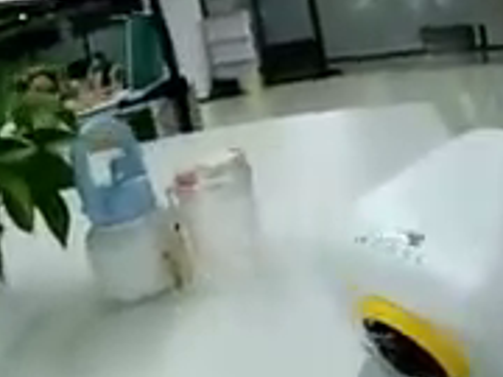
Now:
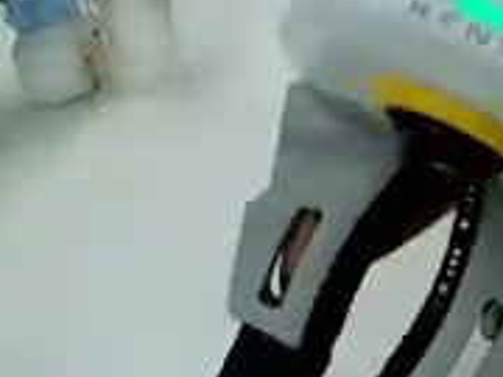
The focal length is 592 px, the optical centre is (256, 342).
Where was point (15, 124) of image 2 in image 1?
[92, 319]
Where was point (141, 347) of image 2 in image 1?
out of view
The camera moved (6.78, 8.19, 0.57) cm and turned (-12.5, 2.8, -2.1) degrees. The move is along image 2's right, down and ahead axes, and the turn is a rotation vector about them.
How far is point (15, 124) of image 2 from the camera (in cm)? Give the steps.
Same point in image 1: (92, 319)
Lens distortion: too large to triangulate
Estimated depth ~ 61.5 cm
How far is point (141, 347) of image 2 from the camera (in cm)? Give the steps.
Same point in image 1: out of view, so can't triangulate
Estimated depth ~ 30.8 cm
